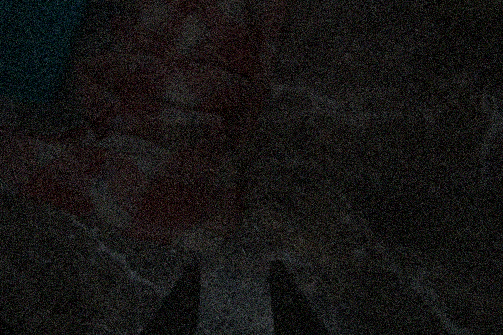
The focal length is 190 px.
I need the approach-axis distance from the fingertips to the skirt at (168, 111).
about 0.131 m

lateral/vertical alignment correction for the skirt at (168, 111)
0.063 m to the left; 0.045 m up

